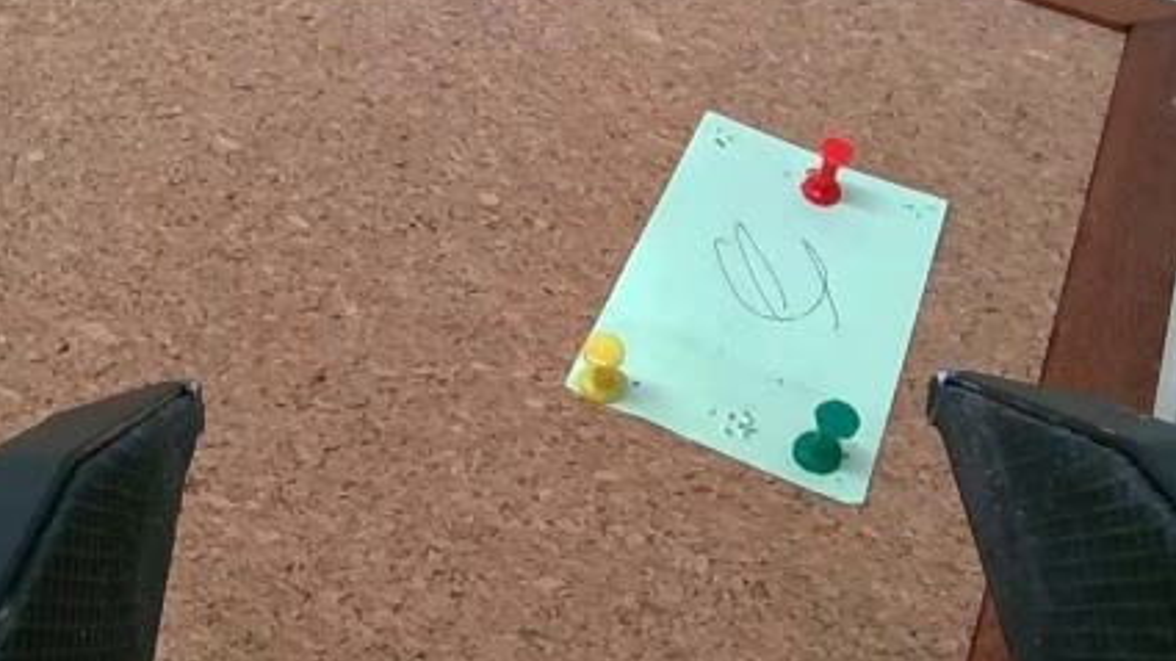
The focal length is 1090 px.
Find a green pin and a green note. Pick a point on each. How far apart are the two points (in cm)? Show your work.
Green pin: at (820, 446), depth ≈ 17.1 cm
Green note: at (759, 308), depth ≈ 19.4 cm
Gap across the image ≈ 2.2 cm
Depth gap = 19.4 - 17.1 = 2.3 cm
Distance = √(gap across the image² + depth gap²) = √(2.2² + 2.3²) = 3.2 cm
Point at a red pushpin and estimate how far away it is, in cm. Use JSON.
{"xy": [820, 183], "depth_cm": 21.2}
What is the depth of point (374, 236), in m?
0.20
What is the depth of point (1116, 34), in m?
0.25
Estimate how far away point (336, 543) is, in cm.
16.1
